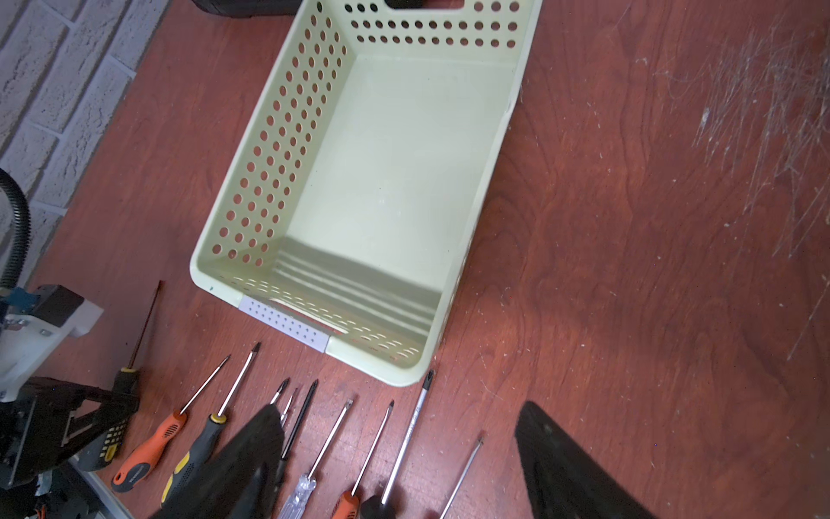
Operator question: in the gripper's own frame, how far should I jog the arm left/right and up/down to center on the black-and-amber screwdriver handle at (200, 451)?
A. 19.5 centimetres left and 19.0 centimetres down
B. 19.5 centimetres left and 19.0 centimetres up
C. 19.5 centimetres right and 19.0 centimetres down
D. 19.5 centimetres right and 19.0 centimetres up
A.

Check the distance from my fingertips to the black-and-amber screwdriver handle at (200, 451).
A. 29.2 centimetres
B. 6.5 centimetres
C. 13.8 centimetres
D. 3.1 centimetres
A.

